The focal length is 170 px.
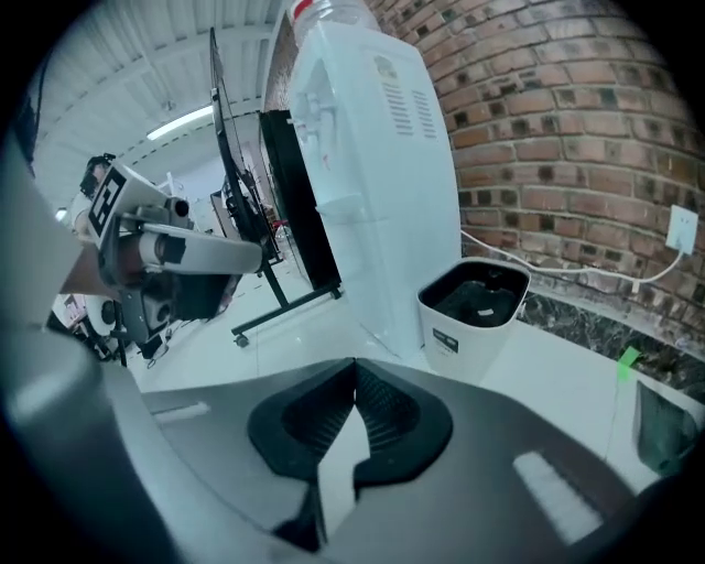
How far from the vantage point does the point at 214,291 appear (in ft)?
0.400

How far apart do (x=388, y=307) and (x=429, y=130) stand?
15.81 inches

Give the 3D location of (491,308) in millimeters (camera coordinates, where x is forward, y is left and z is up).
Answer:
(324, -313, -69)

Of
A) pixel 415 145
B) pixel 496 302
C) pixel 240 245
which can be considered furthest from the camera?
pixel 496 302

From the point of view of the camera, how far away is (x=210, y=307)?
128mm

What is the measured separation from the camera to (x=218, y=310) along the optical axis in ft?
0.444

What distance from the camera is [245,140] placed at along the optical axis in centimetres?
222.8

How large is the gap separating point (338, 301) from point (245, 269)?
706 millimetres

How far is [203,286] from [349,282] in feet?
1.327

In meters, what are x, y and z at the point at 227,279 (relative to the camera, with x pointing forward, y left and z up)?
(0.121, 0.111, 0.000)

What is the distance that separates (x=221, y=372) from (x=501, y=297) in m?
1.023

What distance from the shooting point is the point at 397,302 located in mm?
351

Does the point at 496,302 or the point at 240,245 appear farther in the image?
the point at 496,302

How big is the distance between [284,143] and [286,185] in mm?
217

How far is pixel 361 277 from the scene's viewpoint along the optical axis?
40.9cm

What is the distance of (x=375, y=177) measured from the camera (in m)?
0.248

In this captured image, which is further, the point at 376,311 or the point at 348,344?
the point at 348,344

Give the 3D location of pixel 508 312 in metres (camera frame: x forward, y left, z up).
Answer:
(0.295, -0.339, -0.074)

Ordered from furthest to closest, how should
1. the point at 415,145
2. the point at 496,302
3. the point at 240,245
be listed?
the point at 496,302 → the point at 415,145 → the point at 240,245

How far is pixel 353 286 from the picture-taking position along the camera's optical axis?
0.498 metres

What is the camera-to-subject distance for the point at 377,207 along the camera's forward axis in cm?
26.5

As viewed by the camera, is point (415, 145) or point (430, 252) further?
point (430, 252)

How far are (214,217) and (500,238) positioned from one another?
14.790 feet
